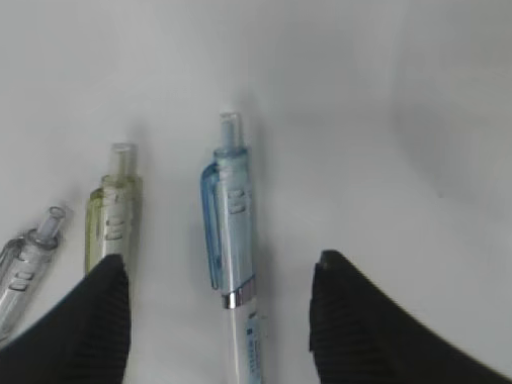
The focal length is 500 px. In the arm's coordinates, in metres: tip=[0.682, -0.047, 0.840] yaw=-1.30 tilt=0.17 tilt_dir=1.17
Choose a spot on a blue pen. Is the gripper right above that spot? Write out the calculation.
Blue pen: at (227, 204)
Spot straight below the gripper: (230, 203)
Error right in the picture ≈ -0.001 m
Error up in the picture ≈ -0.001 m
Picture right, in the arm's axes = (cos(yaw), sin(yaw)) = (cos(-1.30), sin(-1.30)) = (0.267, -0.964)
Picture up, in the arm's axes = (-sin(yaw), cos(yaw)) = (0.964, 0.267)
Move = error right · picture right + error up · picture up = -0.001 · (0.267, -0.964) + (-0.001) · (0.964, 0.267) = (-0.001, 0.001) m
Target = tip + move = (0.682, -0.047) + (-0.001, 0.001) = (0.681, -0.046) m
Length of the move = √((-0.001)² + 0.001²) = 0.001 m
Lined up (within 0.02 m)? 0.001 < 0.02, so yes
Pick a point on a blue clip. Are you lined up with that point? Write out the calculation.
Blue clip: at (209, 176)
Spot straight below the gripper: (230, 203)
Error right in the picture ≈ -0.007 m
Error up in the picture ≈ 0.008 m
Picture right, in the arm's axes = (cos(yaw), sin(yaw)) = (cos(-1.30), sin(-1.30)) = (0.267, -0.964)
Picture up, in the arm's axes = (-sin(yaw), cos(yaw)) = (0.964, 0.267)
Move = error right · picture right + error up · picture up = -0.007 · (0.267, -0.964) + 0.008 · (0.964, 0.267) = (0.006, 0.009) m
Target = tip + move = (0.682, -0.047) + (0.006, 0.009) = (0.688, -0.038) m
Length of the move = √(0.006² + 0.009²) = 0.011 m
Lined up (within 0.02 m)? 0.011 < 0.02, so yes
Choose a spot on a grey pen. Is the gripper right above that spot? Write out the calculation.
Grey pen: at (24, 257)
Spot straight below the gripper: (230, 203)
Error right in the picture ≈ -0.068 m
Error up in the picture ≈ -0.021 m
Picture right, in the arm's axes = (cos(yaw), sin(yaw)) = (cos(-1.30), sin(-1.30)) = (0.267, -0.964)
Picture up, in the arm's axes = (-sin(yaw), cos(yaw)) = (0.964, 0.267)
Move = error right · picture right + error up · picture up = -0.068 · (0.267, -0.964) + (-0.021) · (0.964, 0.267) = (-0.038, 0.060) m
Target = tip + move = (0.682, -0.047) + (-0.038, 0.060) = (0.644, 0.013) m
Length of the move = √((-0.038)² + 0.060²) = 0.071 m
Lined up (within 0.02 m)? 0.071 ≥ 0.02, so no
